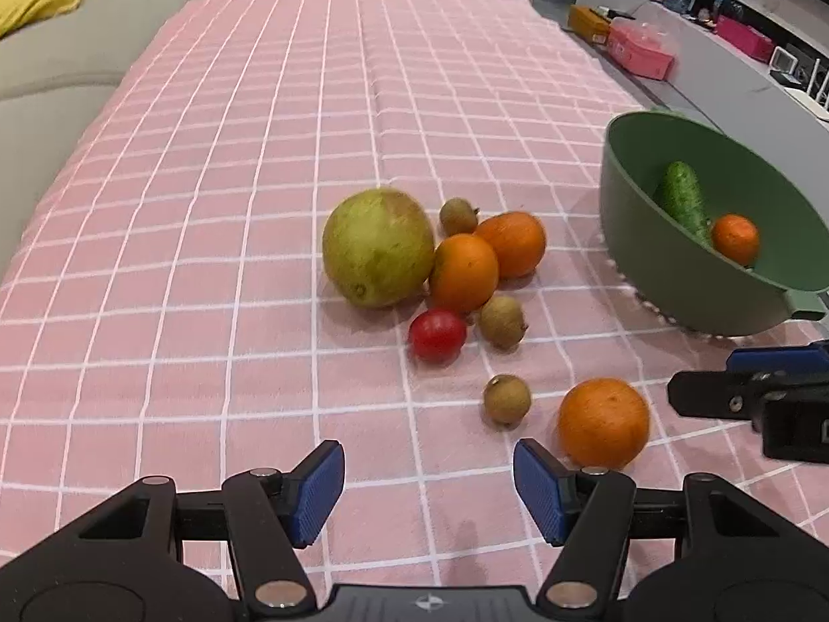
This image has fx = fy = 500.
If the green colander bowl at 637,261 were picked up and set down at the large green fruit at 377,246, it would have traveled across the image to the left.
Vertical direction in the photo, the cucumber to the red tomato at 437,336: down.
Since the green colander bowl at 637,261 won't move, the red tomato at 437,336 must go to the right in the image to meet it.
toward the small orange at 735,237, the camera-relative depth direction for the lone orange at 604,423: farther
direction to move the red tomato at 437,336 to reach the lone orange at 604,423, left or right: right
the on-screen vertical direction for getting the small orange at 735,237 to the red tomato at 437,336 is down
